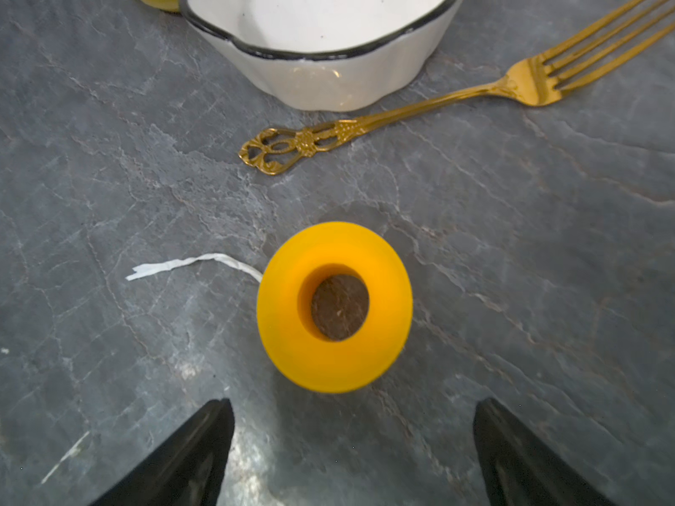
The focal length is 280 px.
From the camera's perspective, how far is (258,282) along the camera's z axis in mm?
136

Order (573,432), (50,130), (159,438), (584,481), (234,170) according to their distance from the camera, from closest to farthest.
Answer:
(584,481), (573,432), (159,438), (234,170), (50,130)

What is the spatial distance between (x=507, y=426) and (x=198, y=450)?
0.084 metres

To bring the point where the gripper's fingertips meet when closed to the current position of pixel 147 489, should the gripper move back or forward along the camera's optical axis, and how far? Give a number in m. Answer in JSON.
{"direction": "back", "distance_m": 0.034}

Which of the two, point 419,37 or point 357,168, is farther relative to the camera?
point 357,168

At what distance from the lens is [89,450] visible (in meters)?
0.130

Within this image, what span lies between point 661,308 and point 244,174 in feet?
0.641

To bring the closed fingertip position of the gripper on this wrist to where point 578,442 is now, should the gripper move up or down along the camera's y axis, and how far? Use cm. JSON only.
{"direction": "down", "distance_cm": 1.7}

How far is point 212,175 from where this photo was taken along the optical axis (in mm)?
152

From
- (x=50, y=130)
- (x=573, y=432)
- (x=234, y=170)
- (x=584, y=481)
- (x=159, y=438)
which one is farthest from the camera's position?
(x=50, y=130)

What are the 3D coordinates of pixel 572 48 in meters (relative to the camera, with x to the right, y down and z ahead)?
(0.120, -0.097, 0.137)

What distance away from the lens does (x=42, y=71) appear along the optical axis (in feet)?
0.610

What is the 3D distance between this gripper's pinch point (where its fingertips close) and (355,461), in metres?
0.032

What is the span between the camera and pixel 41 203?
6.43 inches

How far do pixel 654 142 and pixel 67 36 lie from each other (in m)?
0.338

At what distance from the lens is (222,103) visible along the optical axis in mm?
162

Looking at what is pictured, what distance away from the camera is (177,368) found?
13.2cm

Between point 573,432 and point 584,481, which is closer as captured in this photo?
point 584,481

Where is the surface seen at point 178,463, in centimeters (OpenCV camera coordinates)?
(-3.8, 4.7, 7.0)

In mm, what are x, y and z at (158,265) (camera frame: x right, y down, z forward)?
(-88, 6, 144)

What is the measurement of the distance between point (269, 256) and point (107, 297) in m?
0.082

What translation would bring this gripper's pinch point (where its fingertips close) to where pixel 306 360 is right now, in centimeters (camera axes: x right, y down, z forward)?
(-1.6, -1.5, 0.5)

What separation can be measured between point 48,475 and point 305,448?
0.114 metres

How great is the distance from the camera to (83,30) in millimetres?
190

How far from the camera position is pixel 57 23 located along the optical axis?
19.5 centimetres

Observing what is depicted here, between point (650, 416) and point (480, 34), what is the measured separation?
0.180m

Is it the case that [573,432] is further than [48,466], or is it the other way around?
[48,466]
